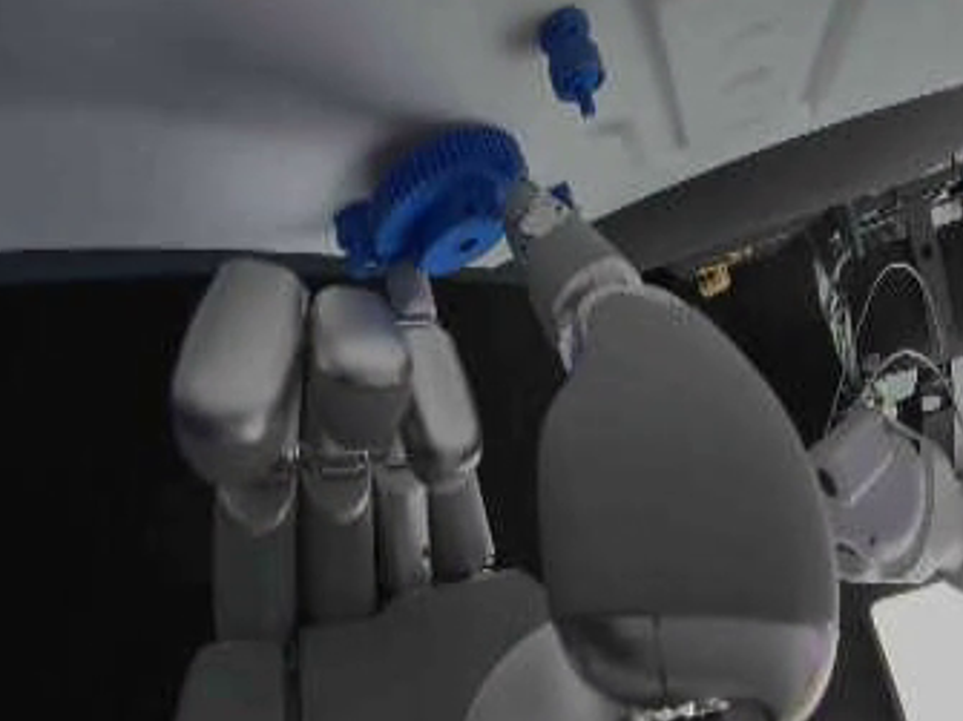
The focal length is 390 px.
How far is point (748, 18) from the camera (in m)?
0.081
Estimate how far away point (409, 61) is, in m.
0.085
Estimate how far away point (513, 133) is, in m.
0.131
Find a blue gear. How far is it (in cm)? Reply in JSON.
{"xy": [441, 208], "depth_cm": 12.3}
